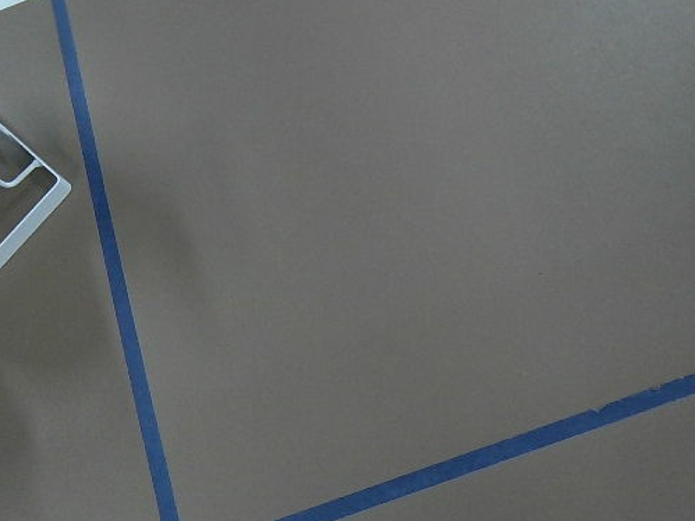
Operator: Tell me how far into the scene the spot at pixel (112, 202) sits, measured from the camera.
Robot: 41.4 cm
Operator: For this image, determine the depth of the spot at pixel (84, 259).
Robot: 40.5 cm
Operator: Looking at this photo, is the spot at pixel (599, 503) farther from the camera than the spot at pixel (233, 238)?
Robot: no
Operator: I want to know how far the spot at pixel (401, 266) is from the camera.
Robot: 37.3 cm
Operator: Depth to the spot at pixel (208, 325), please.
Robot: 38.1 cm
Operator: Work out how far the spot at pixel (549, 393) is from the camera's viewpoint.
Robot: 34.0 cm
